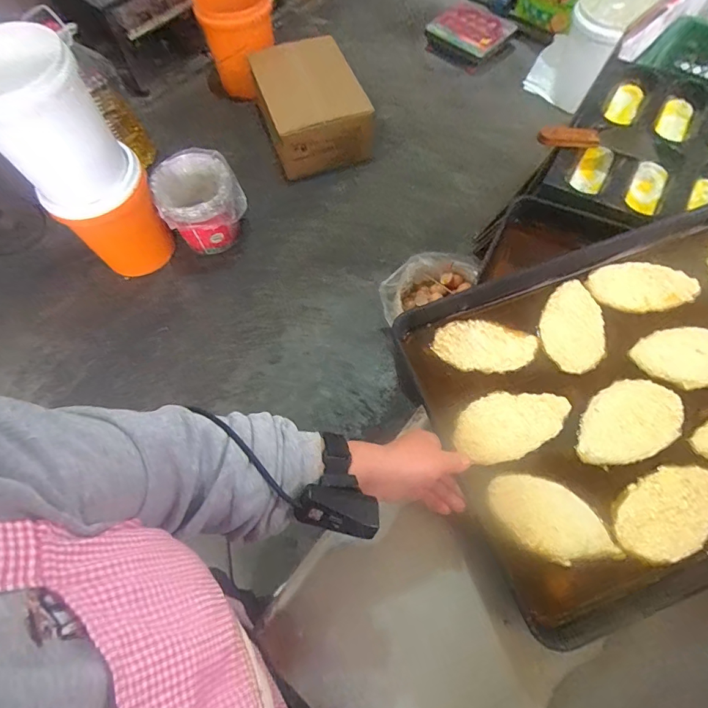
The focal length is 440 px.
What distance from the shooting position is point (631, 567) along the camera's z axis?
476mm

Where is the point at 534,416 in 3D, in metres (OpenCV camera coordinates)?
(0.223, 0.078, 0.540)

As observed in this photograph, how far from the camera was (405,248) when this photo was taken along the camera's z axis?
1640 mm

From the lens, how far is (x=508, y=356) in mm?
581

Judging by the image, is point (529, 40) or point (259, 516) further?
point (529, 40)

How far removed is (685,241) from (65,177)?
1397 millimetres

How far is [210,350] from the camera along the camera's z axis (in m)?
1.507

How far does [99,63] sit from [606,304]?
167.5 centimetres

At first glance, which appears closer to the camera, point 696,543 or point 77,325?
point 696,543

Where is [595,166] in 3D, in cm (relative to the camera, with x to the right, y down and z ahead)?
(43.8, -34.0, 79.2)

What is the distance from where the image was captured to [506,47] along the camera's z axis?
2097 millimetres

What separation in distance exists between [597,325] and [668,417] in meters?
0.143

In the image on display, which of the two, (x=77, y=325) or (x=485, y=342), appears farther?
(x=77, y=325)

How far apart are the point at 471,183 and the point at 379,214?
1.397 feet

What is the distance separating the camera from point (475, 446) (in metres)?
0.531

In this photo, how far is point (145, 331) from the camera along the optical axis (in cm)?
151.7

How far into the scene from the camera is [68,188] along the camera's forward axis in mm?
1193

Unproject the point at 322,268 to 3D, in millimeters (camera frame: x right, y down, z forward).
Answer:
(-118, -319, 1633)

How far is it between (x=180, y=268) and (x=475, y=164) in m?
1.278

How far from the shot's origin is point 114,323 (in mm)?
1523

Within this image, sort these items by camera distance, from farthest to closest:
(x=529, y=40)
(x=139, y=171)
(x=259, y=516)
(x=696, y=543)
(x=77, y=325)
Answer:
(x=529, y=40)
(x=77, y=325)
(x=139, y=171)
(x=696, y=543)
(x=259, y=516)

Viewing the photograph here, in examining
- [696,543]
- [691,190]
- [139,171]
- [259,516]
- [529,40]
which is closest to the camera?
[259,516]

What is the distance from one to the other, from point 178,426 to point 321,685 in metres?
0.364
